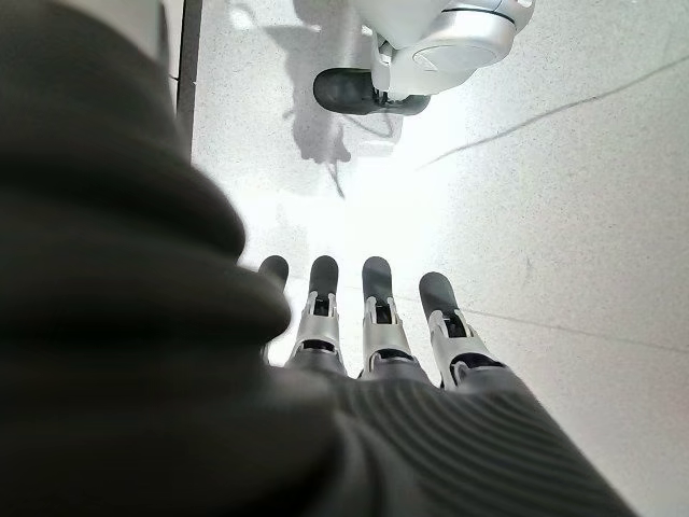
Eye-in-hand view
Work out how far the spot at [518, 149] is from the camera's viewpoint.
50.5 cm.
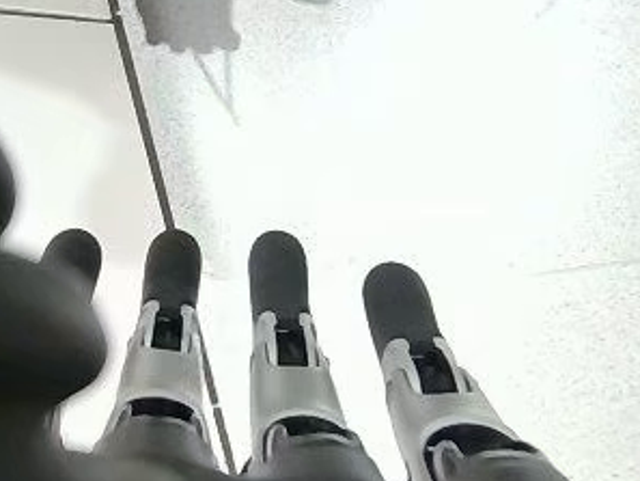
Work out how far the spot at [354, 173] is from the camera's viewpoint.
58.6 cm.
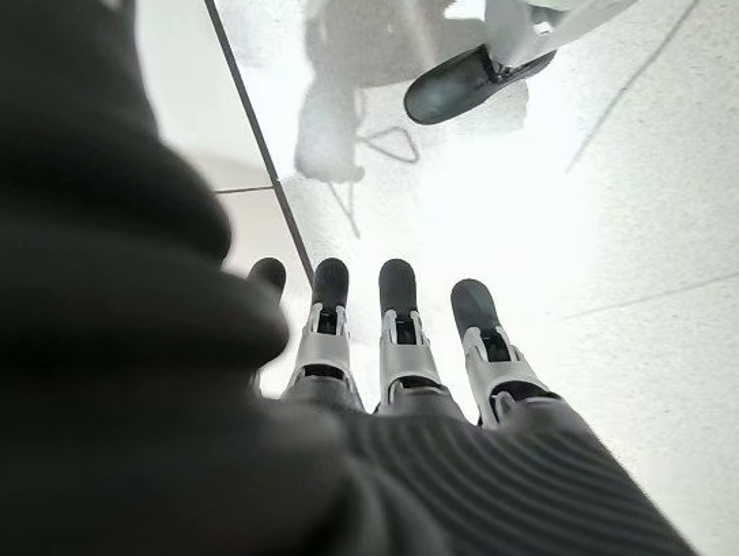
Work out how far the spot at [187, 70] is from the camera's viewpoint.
39.3 cm.
